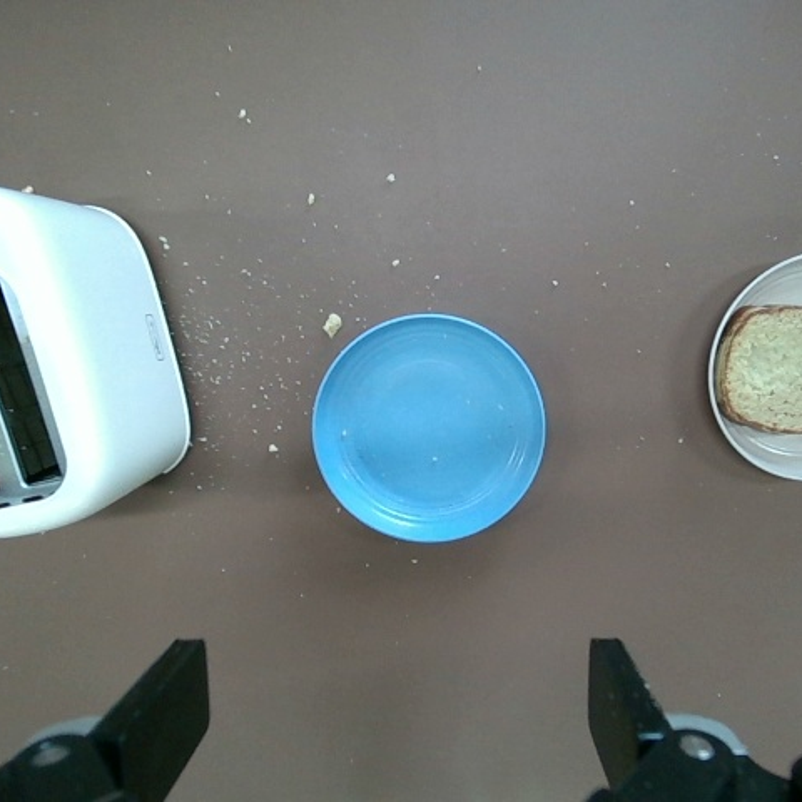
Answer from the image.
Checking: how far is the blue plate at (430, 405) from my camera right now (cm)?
It's roughly 56.3 cm from the lens.
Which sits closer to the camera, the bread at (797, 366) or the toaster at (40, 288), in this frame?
Going with the toaster.
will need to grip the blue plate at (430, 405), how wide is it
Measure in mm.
196 mm or so.
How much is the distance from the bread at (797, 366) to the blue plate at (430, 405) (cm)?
They're about 31.3 cm apart.
